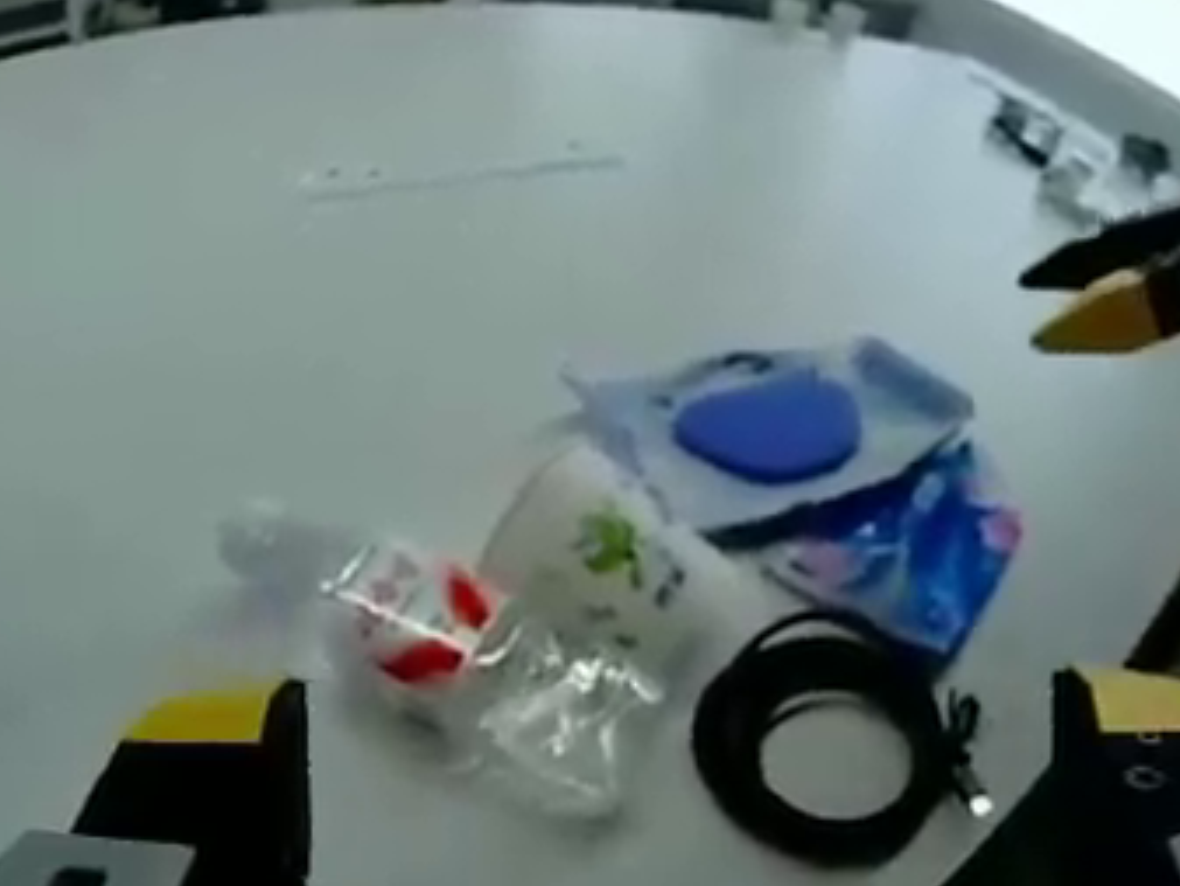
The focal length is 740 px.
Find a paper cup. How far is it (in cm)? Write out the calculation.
Location: (586, 548)
Endpoints: (515, 496), (698, 637)
Size in the image = sqrt((698 - 515)^2 + (637 - 496)^2) = 231 px
Real size ≈ 8.5 cm
Distance from the camera = focal length * real size / size in the image = 740 * 8.5 / 231 = 27.2 cm
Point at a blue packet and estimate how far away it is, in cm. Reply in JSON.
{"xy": [912, 555], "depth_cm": 32.5}
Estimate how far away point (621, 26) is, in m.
1.110
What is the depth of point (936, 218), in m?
0.753
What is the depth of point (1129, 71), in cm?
190.6
